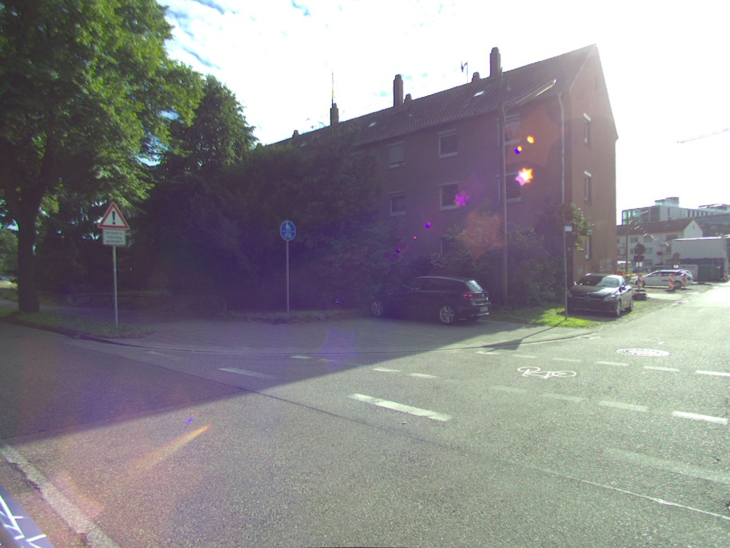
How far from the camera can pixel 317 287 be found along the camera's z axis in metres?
17.6

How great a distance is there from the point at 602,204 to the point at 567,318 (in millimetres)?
12778

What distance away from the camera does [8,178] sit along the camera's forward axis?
17.6 meters

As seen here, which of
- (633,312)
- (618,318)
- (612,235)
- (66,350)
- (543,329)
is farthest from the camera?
(612,235)

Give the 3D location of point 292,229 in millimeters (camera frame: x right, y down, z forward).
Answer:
(-2273, -1369, 14261)

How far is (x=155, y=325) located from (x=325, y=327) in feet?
18.7

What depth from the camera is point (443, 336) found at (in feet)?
37.6

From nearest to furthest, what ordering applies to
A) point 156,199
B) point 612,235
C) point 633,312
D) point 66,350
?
1. point 66,350
2. point 633,312
3. point 156,199
4. point 612,235

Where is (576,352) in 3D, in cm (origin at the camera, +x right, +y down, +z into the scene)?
(412, 148, 895)

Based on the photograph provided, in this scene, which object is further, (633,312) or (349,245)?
(633,312)

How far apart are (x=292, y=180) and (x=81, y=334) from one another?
9820 mm

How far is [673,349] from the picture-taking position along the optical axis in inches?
355

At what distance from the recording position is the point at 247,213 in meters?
16.9

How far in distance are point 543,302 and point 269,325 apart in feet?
34.5

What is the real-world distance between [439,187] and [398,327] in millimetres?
13518

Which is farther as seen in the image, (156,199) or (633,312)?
(156,199)

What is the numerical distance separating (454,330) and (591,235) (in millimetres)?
9644

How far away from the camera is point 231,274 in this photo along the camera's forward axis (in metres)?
18.2

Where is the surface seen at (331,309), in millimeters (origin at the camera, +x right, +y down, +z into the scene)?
(-1252, 1270, 16861)

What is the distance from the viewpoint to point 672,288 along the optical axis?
34.6 m

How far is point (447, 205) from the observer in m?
29.4

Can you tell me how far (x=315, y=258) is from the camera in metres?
16.6

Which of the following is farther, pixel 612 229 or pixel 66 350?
pixel 612 229
